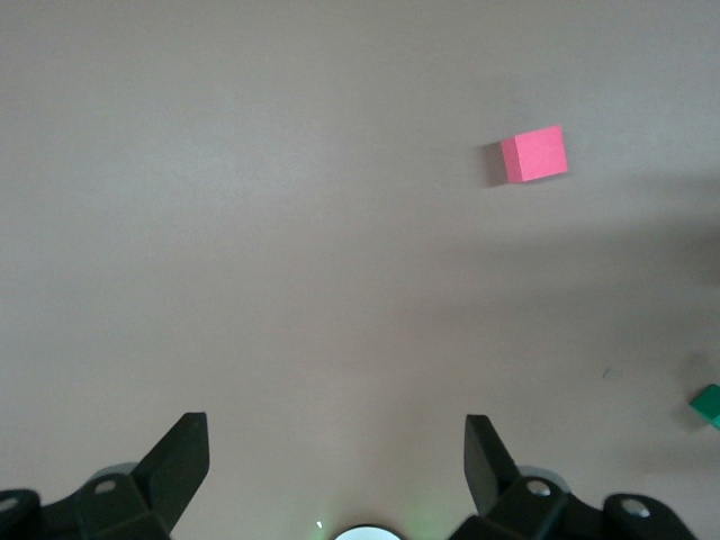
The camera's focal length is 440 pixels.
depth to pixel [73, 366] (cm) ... 68.8
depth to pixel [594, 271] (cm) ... 64.0
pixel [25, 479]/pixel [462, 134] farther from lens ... pixel [25, 479]
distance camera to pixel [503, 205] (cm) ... 62.6
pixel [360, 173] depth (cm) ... 62.3
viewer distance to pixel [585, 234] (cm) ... 63.1
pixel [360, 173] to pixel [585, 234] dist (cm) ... 33.8
